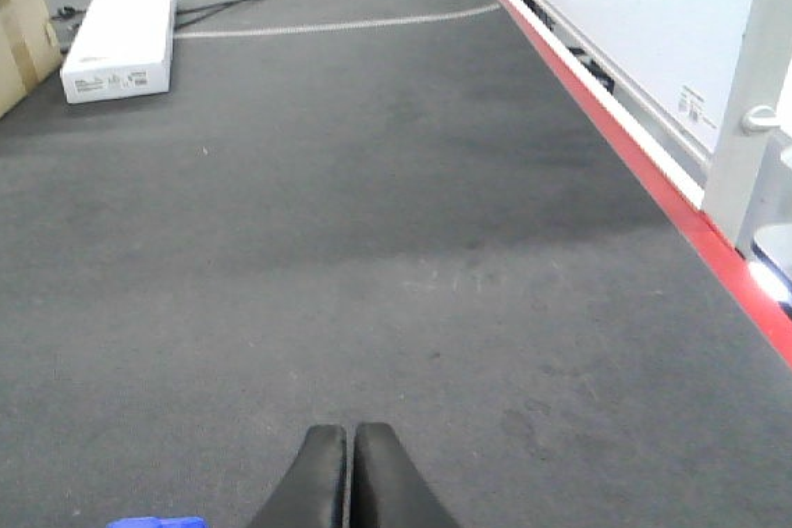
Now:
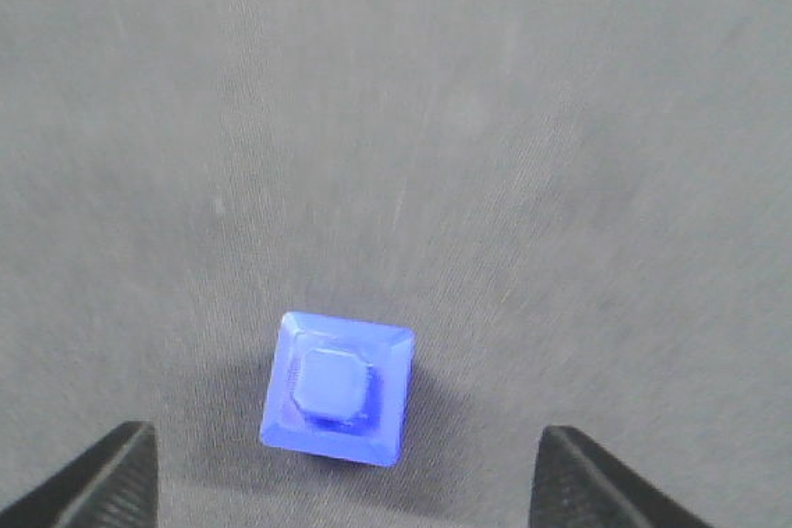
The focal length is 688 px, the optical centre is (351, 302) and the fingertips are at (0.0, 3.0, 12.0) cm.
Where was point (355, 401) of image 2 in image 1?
out of view
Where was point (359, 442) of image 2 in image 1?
out of view
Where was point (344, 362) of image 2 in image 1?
[144, 523]
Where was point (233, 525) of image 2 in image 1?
out of view
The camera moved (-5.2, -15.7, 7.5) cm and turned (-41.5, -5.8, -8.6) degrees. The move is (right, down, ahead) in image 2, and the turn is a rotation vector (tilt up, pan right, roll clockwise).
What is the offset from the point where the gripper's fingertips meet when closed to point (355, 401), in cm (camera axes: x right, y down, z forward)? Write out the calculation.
Same point in image 1: out of view, so can't triangulate
Depth by eye ~ 20.8 cm
Right of the camera = (x - centre x) * depth / focal length = (355 - 351) * 20.8 / 688 = 0.1 cm
Down from the camera = (y - centre y) * depth / focal length = (401 - 302) * 20.8 / 688 = 3.0 cm
From the fingertips = (right, down, depth) - fingertips = (0.1, 3.0, 20.8) - (0.0, 3.0, 12.0) = (0.1, 0.0, 8.8) cm
Between the fingers? no
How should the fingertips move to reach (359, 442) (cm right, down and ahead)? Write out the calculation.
Same point in image 1: out of view, so can't triangulate
Depth by eye ~ 22.5 cm
Right of the camera = (x - centre x) * depth / focal length = (359 - 351) * 22.5 / 688 = 0.3 cm
Down from the camera = (y - centre y) * depth / focal length = (442 - 302) * 22.5 / 688 = 4.6 cm
From the fingertips = (right, down, depth) - fingertips = (0.3, 4.6, 22.5) - (0.0, 3.0, 12.0) = (0.3, 1.6, 10.5) cm
Between the fingers? no
